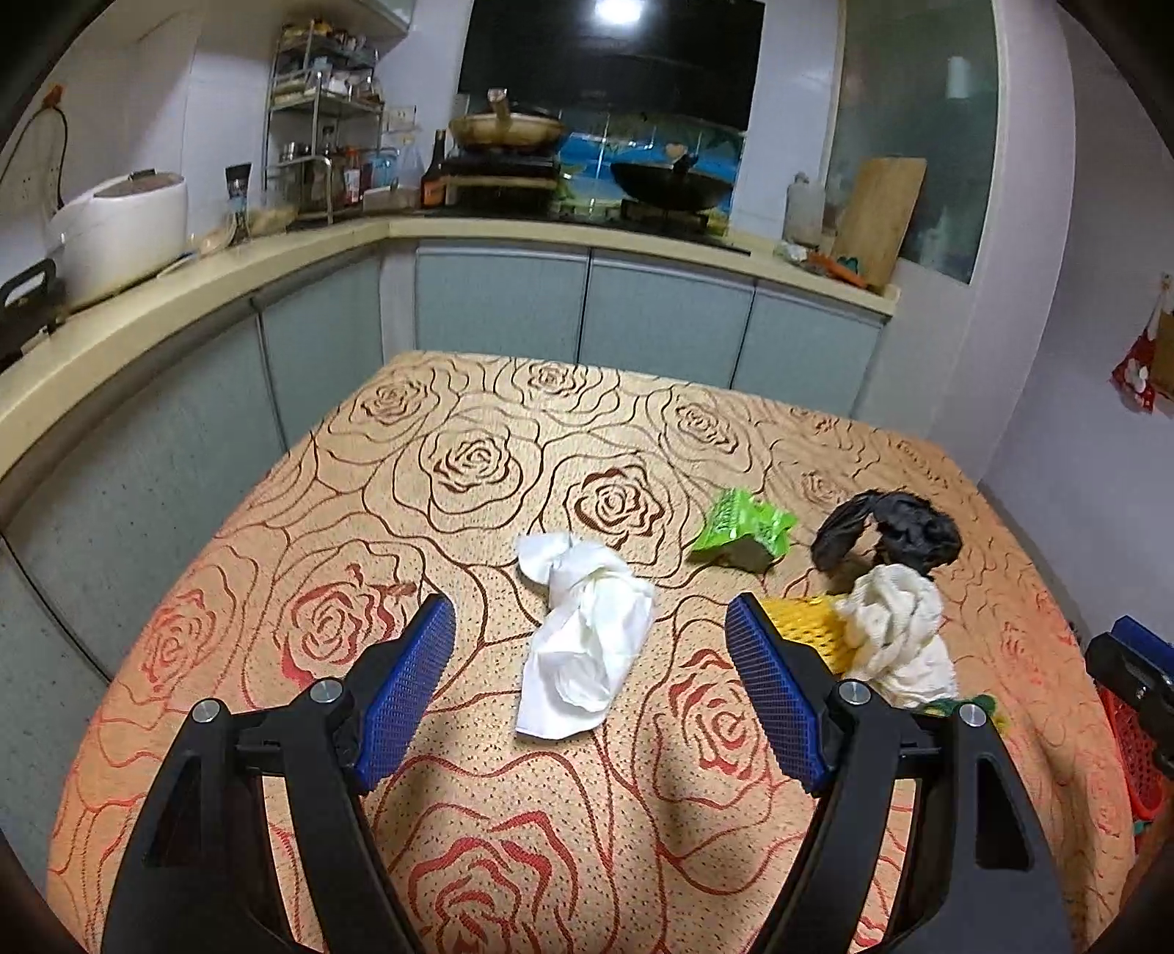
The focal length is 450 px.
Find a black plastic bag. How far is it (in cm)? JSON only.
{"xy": [888, 529], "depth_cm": 19.0}
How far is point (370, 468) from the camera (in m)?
0.274
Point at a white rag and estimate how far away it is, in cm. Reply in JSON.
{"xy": [899, 631], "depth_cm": 15.4}
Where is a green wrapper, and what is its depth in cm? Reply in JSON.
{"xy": [743, 525], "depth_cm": 22.9}
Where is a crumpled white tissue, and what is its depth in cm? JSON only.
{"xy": [582, 631], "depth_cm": 16.3}
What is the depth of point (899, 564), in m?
0.168
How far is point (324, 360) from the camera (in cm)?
64.8
